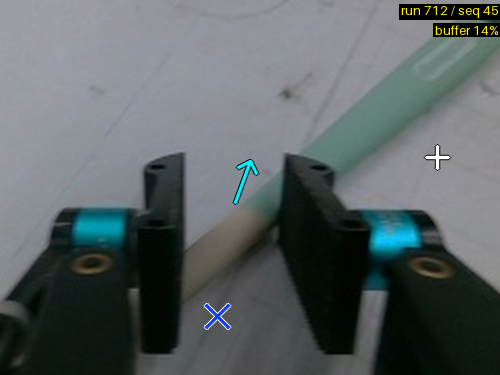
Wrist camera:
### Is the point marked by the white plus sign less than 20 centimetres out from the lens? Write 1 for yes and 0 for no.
1

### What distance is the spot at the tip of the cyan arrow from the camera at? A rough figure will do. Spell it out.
Twelve centimetres

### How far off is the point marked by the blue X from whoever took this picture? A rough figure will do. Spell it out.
Ten centimetres

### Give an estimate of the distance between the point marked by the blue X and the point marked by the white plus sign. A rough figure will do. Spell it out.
Seven centimetres

